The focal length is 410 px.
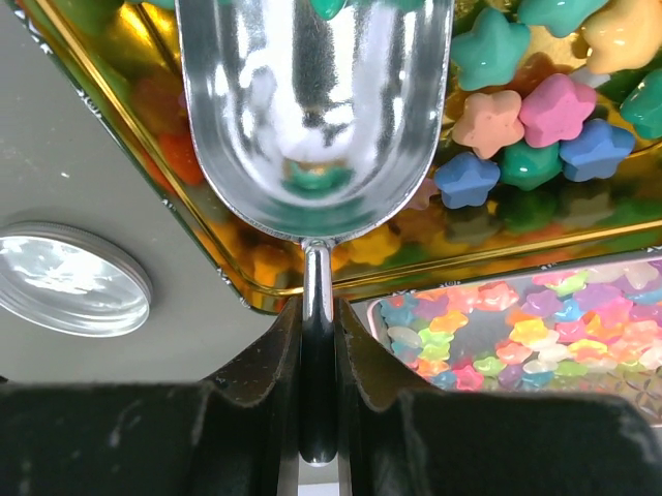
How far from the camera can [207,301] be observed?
0.241 meters

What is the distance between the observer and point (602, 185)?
0.499ft

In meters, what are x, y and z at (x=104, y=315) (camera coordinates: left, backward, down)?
(0.138, -0.246, 0.039)

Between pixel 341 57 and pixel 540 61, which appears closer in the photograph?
pixel 341 57

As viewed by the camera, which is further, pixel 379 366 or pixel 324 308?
pixel 324 308

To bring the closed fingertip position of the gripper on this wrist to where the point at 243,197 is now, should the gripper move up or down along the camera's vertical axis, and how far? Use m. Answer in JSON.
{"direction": "up", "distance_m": 0.035}

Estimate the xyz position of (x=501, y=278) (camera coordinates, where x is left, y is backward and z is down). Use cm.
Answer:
(-6.1, -14.4, 1.0)

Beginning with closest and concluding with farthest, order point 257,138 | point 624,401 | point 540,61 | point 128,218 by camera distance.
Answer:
1. point 624,401
2. point 257,138
3. point 540,61
4. point 128,218

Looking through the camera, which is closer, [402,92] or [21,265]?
[402,92]

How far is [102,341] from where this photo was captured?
27.8cm

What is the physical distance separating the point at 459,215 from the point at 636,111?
0.068 metres

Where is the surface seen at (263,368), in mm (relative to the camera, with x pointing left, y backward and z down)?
(14, -84, 24)

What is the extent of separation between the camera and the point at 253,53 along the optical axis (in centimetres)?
9.8

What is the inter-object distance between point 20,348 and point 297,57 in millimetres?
311

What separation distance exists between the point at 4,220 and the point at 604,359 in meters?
0.352

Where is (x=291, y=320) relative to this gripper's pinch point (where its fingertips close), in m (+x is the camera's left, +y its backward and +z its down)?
(0.008, 0.033, 0.000)

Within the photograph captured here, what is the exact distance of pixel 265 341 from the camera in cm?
10.0

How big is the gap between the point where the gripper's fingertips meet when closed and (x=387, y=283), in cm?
2.6

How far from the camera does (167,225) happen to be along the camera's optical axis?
19.7 centimetres

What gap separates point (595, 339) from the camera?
243 millimetres

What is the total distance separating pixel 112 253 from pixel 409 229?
0.149 m

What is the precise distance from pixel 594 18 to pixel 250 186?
11.4 cm

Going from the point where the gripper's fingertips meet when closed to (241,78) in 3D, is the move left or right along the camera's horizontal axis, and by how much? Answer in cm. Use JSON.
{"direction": "left", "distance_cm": 1.8}

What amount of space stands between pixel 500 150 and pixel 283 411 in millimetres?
129

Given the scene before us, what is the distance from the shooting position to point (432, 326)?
23.8 cm

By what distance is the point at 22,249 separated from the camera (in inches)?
8.00

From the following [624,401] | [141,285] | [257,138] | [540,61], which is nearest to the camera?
[624,401]
